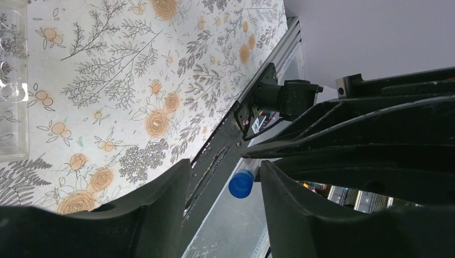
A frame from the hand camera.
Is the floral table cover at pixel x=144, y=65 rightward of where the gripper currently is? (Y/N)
N.

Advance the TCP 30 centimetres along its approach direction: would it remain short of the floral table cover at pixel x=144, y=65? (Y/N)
N.

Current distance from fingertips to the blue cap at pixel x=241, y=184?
Around 2.5 centimetres, I'd say.

